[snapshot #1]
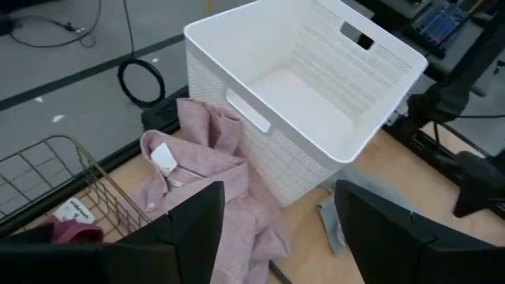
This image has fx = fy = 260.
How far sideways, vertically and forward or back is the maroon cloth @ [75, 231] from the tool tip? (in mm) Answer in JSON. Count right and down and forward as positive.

{"right_mm": -229, "down_mm": 149, "forward_mm": 156}

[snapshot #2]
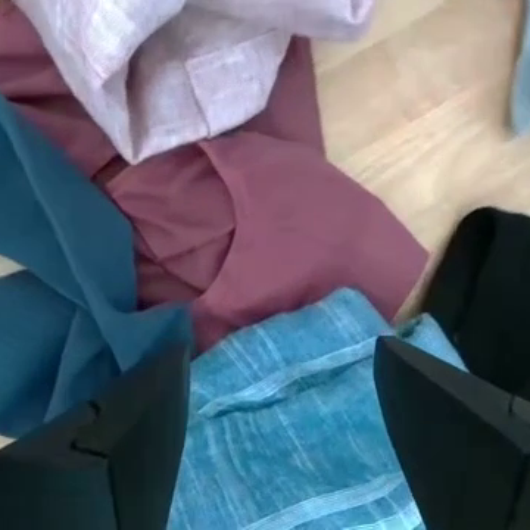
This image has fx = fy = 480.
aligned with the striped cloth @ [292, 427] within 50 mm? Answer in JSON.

{"value": false}

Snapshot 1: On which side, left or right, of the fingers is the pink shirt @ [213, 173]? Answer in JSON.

{"value": "left"}

